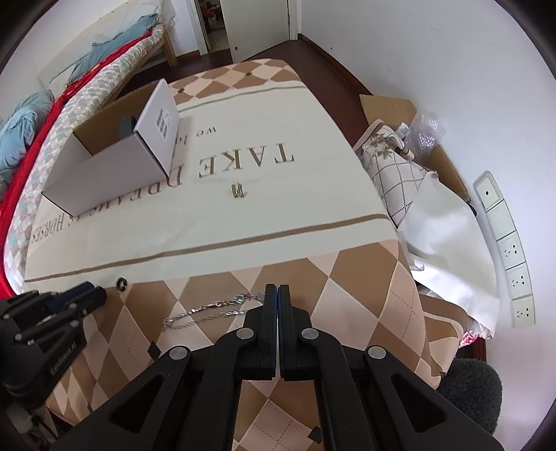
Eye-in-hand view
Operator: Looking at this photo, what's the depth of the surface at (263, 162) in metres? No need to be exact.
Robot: Roughly 0.20 m.
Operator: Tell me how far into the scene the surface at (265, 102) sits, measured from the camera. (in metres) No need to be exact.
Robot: Roughly 0.24 m.
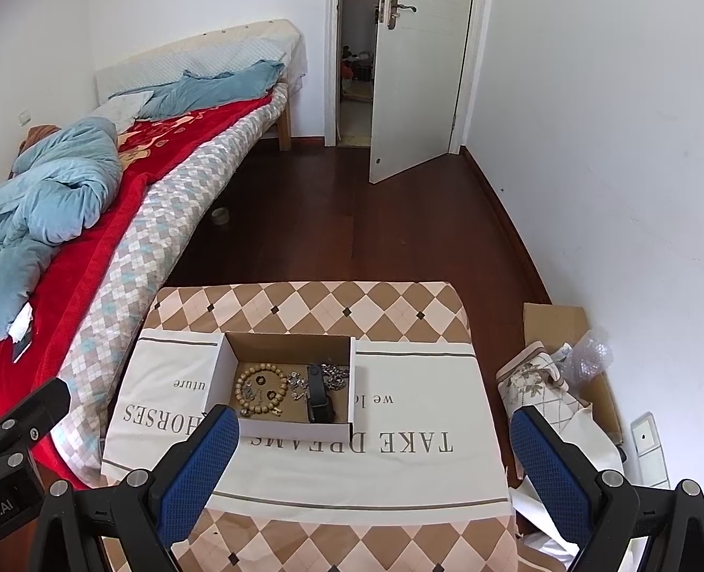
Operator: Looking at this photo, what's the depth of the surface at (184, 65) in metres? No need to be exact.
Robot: Roughly 1.55 m.
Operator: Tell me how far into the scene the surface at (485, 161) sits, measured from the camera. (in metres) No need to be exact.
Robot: Roughly 1.72 m.
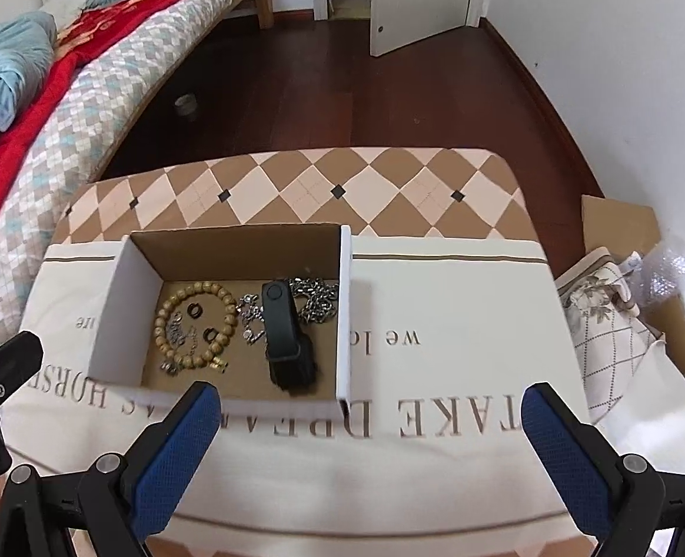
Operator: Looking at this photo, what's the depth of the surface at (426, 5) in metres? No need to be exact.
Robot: Roughly 1.33 m.
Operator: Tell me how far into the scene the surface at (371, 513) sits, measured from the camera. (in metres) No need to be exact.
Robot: Roughly 0.21 m.
